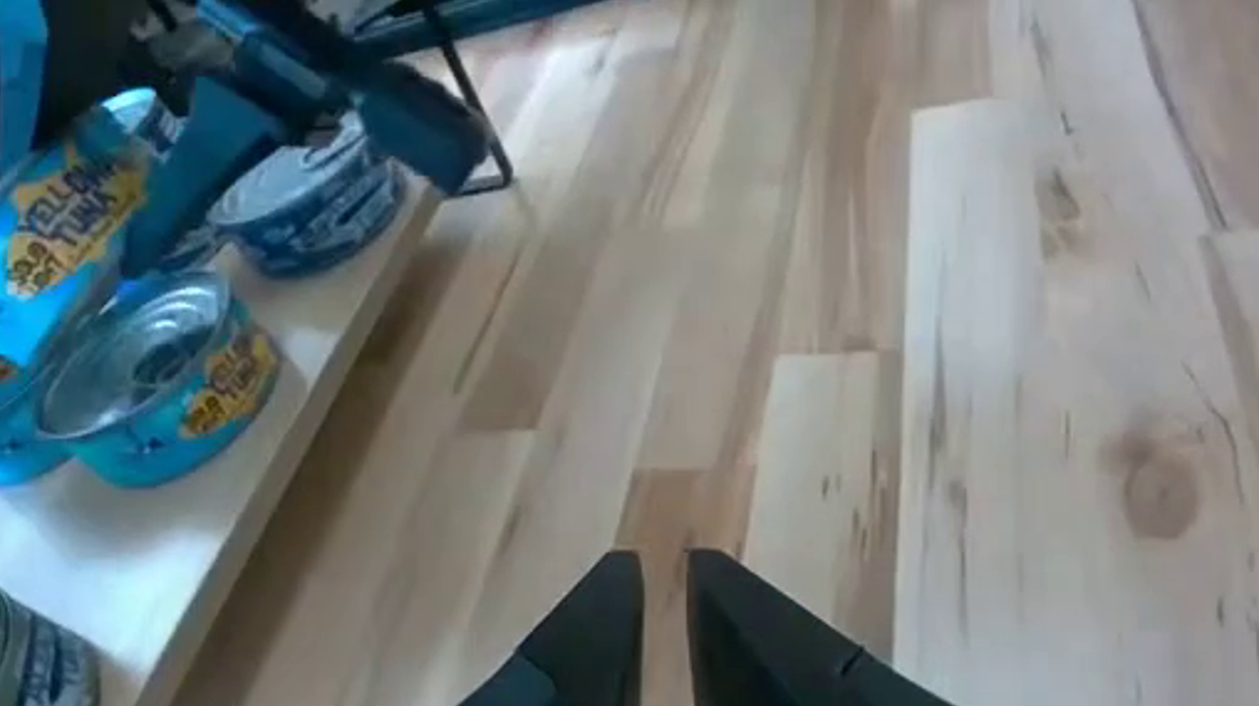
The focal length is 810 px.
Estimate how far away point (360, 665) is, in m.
0.270
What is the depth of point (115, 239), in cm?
24.0
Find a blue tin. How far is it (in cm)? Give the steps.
Location: (159, 390)
Endpoints: (72, 452), (246, 316)
Span in pixels = sqrt((246 - 72)**2 + (452 - 316)**2) = 221 px
Actual span ~ 7.6 cm
Distance from the camera = focal length * actual span / span in pixels = 810 * 7.6 / 221 = 27.9 cm
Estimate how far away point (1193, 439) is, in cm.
21.8
